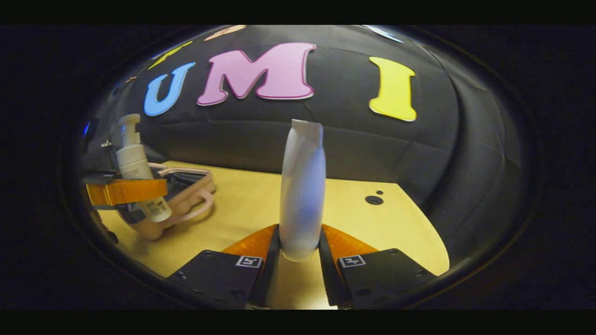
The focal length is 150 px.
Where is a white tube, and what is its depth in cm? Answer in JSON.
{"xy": [303, 170], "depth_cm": 8.8}
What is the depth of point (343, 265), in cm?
6.3
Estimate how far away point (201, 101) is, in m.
0.36
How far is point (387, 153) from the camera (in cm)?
40.7
